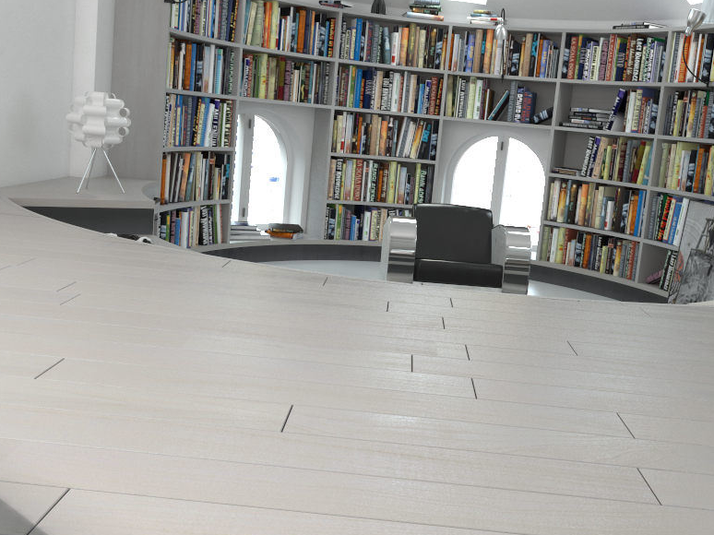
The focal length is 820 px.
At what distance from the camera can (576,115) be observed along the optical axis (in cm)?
647

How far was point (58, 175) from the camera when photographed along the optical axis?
487 centimetres

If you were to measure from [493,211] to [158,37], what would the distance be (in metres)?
3.42

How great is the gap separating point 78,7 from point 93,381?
12.9 feet

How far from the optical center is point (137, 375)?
157cm

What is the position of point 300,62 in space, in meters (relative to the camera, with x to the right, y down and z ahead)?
(-0.47, -1.69, 6.69)

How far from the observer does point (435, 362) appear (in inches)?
71.6

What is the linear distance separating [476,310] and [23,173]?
3.03m

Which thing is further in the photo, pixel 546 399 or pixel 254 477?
pixel 546 399

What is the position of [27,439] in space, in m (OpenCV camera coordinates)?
(-0.49, 0.26, 1.26)

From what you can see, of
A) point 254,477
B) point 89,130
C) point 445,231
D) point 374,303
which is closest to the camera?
point 254,477

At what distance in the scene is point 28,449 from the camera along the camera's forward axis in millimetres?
1222

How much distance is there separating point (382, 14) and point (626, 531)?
19.7ft

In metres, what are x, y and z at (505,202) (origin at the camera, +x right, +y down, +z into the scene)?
(5.72, -2.50, 31.15)

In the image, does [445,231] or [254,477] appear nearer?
[254,477]

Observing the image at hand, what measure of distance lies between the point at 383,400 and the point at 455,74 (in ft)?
18.2

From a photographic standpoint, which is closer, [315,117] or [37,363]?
[37,363]

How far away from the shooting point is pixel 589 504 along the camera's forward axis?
119cm

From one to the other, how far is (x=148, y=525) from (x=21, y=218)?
8.39ft

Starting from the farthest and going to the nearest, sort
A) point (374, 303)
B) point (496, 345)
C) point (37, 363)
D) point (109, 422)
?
point (374, 303), point (496, 345), point (37, 363), point (109, 422)

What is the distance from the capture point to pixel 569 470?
1300 mm

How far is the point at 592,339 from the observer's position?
2.14 m

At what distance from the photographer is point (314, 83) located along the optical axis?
21.6 ft
